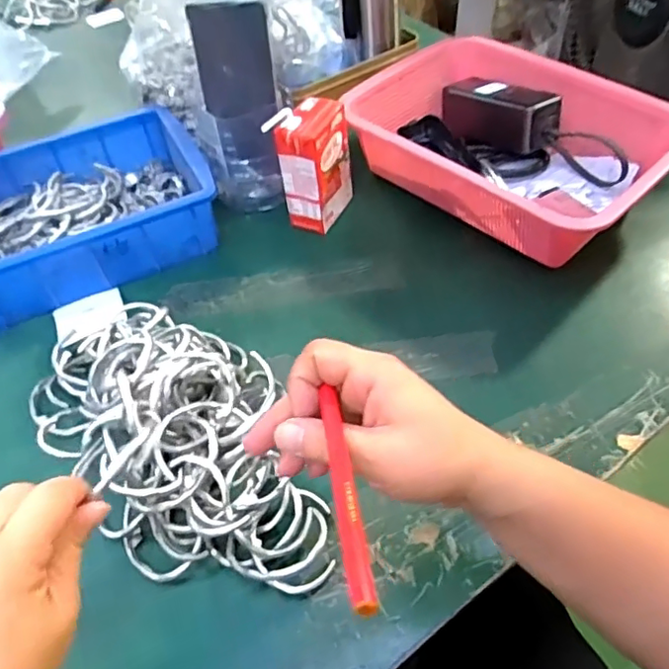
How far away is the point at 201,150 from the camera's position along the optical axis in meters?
0.568

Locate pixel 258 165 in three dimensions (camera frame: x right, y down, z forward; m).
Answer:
(-0.079, -0.176, 0.616)

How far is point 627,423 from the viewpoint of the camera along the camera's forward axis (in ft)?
1.405

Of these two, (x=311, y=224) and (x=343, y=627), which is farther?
(x=311, y=224)

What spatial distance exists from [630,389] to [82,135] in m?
0.569

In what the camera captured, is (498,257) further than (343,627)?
Yes

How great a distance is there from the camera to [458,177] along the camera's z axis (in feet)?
1.721

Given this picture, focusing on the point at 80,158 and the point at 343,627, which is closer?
the point at 343,627

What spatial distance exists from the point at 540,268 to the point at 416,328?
135mm

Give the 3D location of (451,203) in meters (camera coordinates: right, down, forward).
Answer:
(0.114, -0.128, 0.564)

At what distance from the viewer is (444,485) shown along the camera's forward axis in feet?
0.907

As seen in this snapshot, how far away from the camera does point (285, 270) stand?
570 mm

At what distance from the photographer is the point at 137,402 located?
15.03 inches

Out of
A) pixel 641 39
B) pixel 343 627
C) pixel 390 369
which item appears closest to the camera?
pixel 390 369

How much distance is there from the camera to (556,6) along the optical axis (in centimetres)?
172.2

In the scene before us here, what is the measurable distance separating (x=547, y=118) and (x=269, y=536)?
0.473 metres

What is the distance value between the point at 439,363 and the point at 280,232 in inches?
8.95

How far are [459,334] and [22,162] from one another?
0.456 m

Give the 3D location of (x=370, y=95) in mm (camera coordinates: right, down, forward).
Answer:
(37, -244, 598)

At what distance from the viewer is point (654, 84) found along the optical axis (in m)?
0.711

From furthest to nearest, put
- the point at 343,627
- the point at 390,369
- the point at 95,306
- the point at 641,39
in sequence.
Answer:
the point at 641,39 → the point at 95,306 → the point at 343,627 → the point at 390,369

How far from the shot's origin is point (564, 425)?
430 millimetres

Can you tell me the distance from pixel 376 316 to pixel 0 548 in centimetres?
32.4
